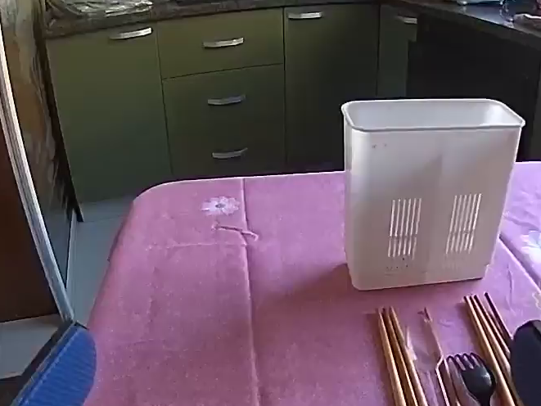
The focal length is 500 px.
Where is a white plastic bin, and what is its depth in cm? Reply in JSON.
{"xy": [426, 163], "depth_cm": 37.7}
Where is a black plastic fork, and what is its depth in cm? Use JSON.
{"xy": [476, 376], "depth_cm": 33.4}
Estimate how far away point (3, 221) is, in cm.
116.9
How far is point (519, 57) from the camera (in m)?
1.216
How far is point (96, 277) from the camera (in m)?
1.580
